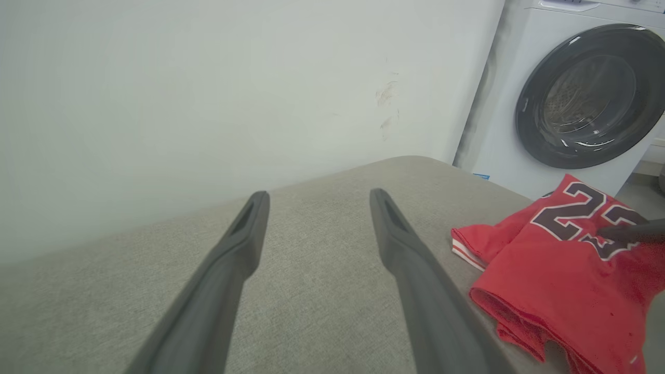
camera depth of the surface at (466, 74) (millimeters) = 893
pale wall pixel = (207, 104)
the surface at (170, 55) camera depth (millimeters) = 405
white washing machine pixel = (587, 98)
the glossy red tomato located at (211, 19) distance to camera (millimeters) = Not in the image
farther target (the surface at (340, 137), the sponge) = Can't see any sponge
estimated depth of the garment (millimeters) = 247
